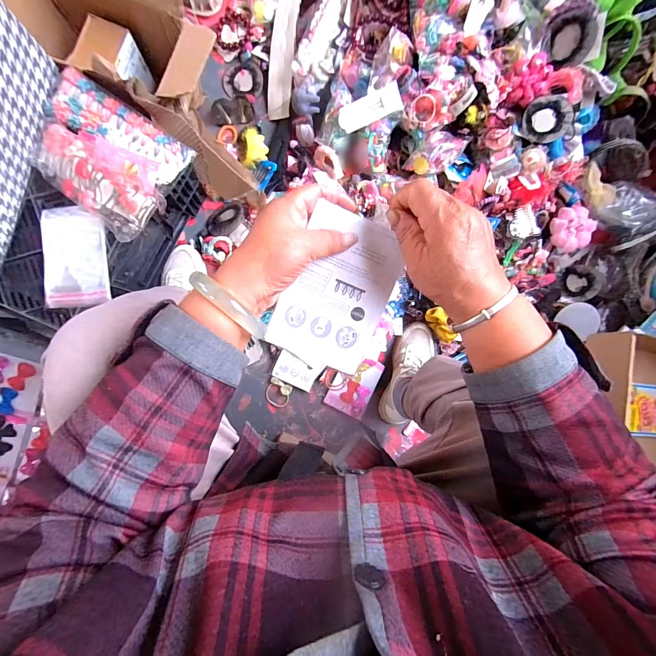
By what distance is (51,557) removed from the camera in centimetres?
18.5

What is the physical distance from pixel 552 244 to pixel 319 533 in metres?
0.843

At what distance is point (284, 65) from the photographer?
0.743 m

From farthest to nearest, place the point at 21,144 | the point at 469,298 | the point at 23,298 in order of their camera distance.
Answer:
the point at 23,298 > the point at 21,144 > the point at 469,298

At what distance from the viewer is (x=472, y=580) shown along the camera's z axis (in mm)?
184

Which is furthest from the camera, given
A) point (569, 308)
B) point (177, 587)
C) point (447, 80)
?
point (569, 308)

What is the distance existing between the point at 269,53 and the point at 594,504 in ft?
3.263

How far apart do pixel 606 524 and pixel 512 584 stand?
85mm

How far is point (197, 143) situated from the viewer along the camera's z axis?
0.612m

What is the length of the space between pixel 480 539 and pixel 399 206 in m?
0.277

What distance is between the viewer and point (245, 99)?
0.744 m

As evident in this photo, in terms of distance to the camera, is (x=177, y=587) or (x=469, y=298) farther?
(x=469, y=298)

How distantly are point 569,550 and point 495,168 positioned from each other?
2.419ft

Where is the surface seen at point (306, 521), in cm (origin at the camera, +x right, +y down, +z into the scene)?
(-1.5, 13.9, 23.3)

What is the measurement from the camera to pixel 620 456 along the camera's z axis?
246 millimetres

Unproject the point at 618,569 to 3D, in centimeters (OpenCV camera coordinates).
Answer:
(18.5, 15.4, 20.7)

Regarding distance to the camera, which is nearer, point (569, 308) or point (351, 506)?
point (351, 506)

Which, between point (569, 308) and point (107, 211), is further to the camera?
point (569, 308)

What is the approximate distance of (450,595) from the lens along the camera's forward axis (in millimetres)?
177

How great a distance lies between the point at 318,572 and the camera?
0.684 feet

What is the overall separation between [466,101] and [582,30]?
0.245m

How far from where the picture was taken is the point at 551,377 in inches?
9.80

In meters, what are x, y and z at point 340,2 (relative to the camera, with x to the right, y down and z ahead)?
(0.026, -0.703, 0.701)
